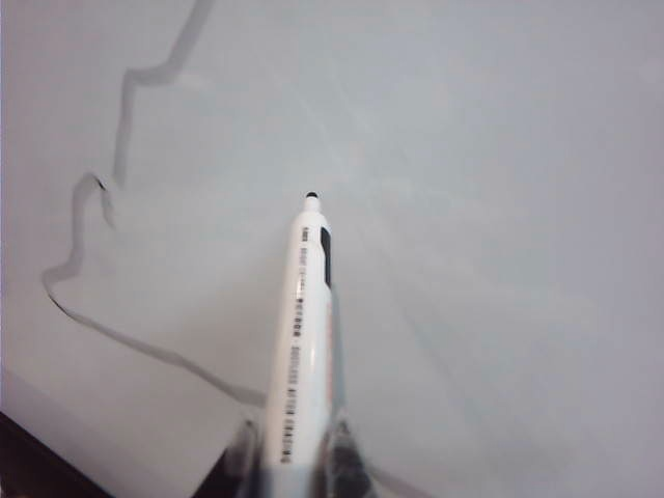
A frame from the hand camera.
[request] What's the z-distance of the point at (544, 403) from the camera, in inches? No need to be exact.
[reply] roughly 7 in
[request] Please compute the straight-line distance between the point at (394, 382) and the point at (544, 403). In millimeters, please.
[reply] roughly 62 mm
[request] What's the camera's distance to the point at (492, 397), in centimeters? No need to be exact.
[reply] roughly 19 cm
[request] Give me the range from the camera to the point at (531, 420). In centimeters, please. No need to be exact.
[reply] roughly 19 cm
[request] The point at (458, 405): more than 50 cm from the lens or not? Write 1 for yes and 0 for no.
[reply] 0
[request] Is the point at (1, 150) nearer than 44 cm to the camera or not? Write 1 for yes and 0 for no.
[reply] 1
